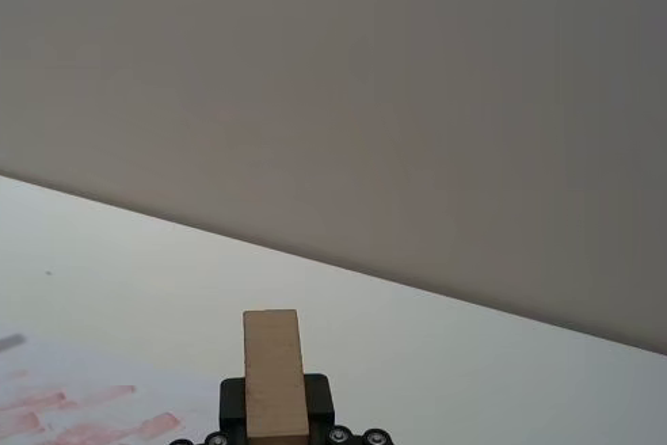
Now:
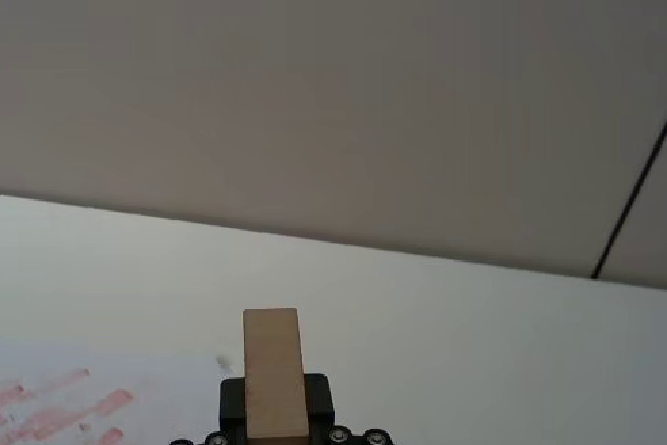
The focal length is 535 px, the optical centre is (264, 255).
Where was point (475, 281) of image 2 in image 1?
[551, 350]
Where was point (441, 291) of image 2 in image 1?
[514, 355]
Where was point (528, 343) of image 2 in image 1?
[612, 427]
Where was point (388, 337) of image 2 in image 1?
[457, 397]
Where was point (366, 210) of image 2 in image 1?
[437, 260]
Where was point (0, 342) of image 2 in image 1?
[46, 343]
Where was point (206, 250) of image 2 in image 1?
[266, 278]
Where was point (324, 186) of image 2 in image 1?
[396, 229]
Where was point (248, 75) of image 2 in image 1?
[335, 105]
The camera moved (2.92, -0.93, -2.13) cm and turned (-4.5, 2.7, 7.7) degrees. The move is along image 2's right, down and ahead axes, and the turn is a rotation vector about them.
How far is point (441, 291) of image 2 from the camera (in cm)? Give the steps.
Same point in image 1: (514, 355)
Lens distortion: small
Without the rotation = (514, 355) rotated by (4.5, -2.7, -7.7) degrees = (490, 279)
Disparity in x = 490 - 441 = 49 px
Pixels from centre = 490 - 264 = 226 px
Depth = (focal length · move right - pixels from centre · move ahead) / disparity = (535 · 2.92 - 226 · (-2.13)) / 49 = (1562.2 - (-481.38)) / 49 = 2043.58 / 49 = 41.7 cm
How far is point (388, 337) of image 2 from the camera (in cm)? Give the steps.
Same point in image 1: (457, 397)
Lens distortion: small
Without the rotation = (457, 397) rotated by (4.5, -2.7, -7.7) degrees = (440, 327)
Disparity in x = 440 - 388 = 52 px
Pixels from centre = 440 - 264 = 176 px
Depth = (focal length · move right - pixels from centre · move ahead) / disparity = (535 · 2.92 - 176 · (-2.13)) / 52 = (1562.2 - (-374.88)) / 52 = 1937.08 / 52 = 37.3 cm
